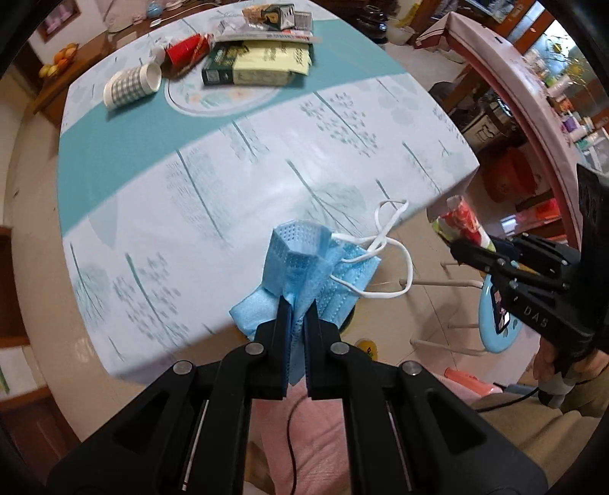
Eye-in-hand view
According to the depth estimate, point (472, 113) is nine hundred sixty-four millimetres from the camera.
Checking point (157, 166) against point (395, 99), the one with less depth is point (157, 166).
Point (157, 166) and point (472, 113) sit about one thousand five hundred eighty-two millimetres from each other.
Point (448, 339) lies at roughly nine hundred nine millimetres from the camera.
